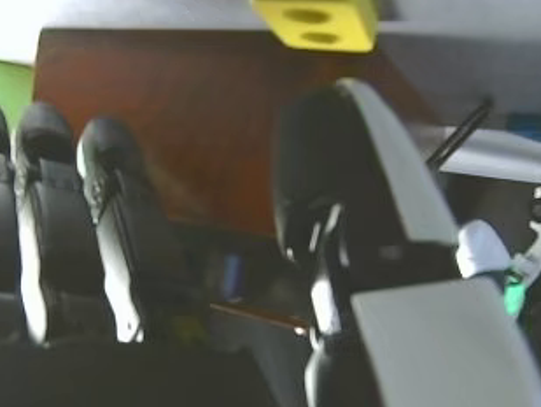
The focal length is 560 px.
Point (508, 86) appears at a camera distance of 9 inches.
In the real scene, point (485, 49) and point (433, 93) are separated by 3 inches, point to point.
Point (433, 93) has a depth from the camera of 10 inches.
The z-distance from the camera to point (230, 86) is 8 inches.
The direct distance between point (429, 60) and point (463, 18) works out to 2 inches.
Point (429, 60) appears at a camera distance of 8 inches.
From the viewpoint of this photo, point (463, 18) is 6 inches away.
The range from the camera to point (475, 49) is 8 inches.
